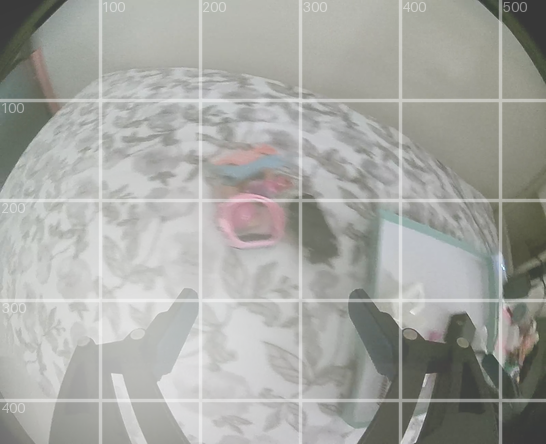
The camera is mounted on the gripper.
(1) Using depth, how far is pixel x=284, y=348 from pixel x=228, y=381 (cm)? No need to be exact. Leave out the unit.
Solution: 6
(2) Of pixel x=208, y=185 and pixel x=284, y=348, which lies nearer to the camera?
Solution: pixel x=284, y=348
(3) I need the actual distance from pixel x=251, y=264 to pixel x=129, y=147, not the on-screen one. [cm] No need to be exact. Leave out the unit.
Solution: 26
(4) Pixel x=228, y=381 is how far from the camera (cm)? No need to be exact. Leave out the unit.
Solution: 16
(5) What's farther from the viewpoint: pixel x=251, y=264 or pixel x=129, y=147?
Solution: pixel x=129, y=147
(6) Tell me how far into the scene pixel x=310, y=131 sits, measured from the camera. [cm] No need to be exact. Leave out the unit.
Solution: 30
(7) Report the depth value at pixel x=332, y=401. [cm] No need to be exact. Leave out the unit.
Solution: 16
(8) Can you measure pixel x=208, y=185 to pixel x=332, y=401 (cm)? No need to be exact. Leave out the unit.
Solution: 28
